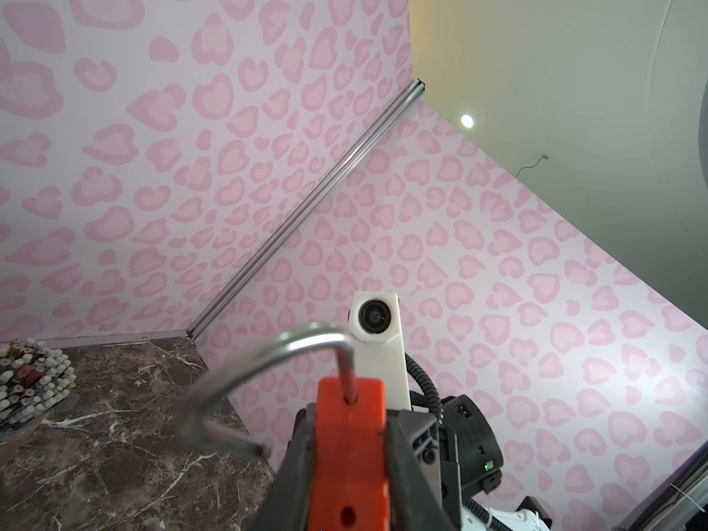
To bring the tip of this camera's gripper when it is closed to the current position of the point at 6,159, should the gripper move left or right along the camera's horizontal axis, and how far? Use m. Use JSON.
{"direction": "left", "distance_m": 0.408}

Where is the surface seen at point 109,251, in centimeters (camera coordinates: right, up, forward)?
(-43.5, 2.3, 51.8)

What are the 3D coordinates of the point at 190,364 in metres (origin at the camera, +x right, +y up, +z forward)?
(-0.424, -0.241, 0.762)

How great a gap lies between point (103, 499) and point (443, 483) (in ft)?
1.742

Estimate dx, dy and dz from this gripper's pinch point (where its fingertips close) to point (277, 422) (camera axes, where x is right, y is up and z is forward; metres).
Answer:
(-0.212, -0.360, 0.733)

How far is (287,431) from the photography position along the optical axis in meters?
0.820

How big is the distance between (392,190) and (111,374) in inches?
29.77

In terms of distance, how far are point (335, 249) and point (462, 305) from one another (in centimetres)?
37.2

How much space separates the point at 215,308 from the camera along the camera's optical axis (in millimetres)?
874

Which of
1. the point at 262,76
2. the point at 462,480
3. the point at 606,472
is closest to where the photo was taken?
the point at 462,480

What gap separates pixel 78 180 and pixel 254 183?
1.035 ft

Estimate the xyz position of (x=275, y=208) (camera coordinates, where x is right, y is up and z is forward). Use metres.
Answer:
(-0.211, 0.142, 0.785)

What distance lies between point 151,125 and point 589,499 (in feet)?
3.564

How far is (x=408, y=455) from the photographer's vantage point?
0.076 m

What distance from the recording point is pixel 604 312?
28.15 inches

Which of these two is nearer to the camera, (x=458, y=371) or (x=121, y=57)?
(x=121, y=57)

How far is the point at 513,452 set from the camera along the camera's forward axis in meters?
0.710

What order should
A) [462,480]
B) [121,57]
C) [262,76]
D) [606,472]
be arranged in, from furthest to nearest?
[606,472], [262,76], [121,57], [462,480]

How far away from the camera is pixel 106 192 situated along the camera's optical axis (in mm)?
451

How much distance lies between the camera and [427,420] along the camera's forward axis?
159 millimetres

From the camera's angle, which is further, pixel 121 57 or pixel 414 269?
pixel 414 269

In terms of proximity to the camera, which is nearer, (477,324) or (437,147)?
(477,324)

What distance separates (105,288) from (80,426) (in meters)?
0.227

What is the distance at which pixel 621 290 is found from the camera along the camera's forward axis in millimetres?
715

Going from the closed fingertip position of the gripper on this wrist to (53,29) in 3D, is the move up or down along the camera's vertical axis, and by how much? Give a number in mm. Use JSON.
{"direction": "up", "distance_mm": 283}

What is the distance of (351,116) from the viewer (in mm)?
761

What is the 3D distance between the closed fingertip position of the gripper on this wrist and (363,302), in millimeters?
120
